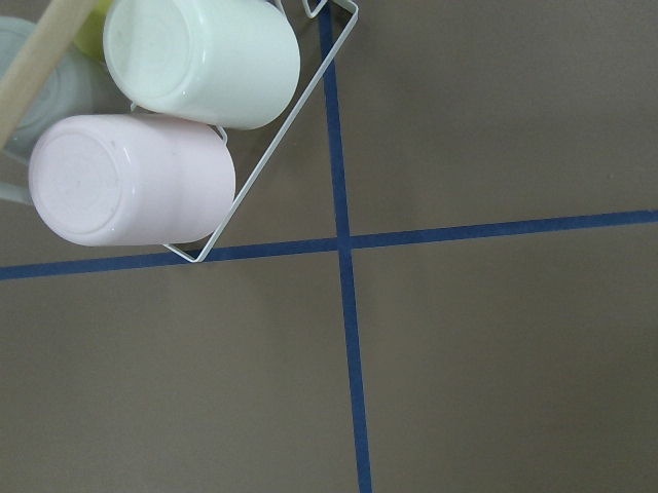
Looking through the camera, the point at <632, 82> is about 365 mm away.
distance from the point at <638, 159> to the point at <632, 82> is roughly 60 mm
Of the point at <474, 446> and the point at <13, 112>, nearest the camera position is the point at <13, 112>.
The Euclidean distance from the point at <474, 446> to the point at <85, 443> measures 298 mm.
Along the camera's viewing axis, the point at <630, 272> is 363 mm out.
